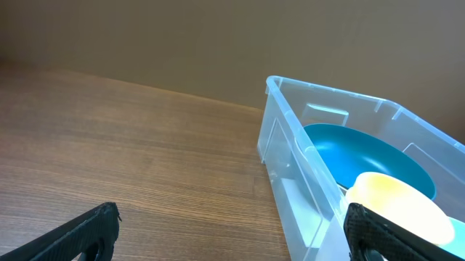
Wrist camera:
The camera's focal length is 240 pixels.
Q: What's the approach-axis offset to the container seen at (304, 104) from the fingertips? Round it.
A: Looks like 0.36 m.
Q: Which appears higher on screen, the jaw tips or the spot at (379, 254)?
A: The jaw tips are higher in the 2D image.
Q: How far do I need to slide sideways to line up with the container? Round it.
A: About 0.14 m right.
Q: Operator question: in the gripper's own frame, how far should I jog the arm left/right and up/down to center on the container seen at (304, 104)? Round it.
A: It's 0.14 m right and 0.08 m down.
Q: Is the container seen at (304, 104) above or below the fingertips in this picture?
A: The container seen at (304, 104) appears above the fingertips in the picture.
